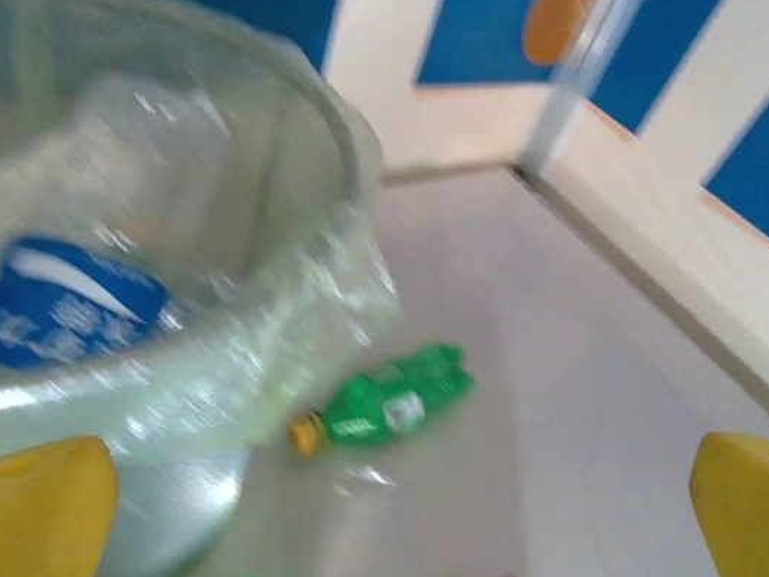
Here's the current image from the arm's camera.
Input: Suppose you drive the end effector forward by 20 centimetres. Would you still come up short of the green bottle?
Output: Yes.
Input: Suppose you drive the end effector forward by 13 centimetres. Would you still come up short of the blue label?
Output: No.
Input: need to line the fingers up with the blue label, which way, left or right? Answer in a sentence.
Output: Relative to my fingers, the blue label is on my left.
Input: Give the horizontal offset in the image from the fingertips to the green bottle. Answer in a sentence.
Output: Seen from the wrist camera, the green bottle is offset from the fingertips by 0.8 centimetres to the left.
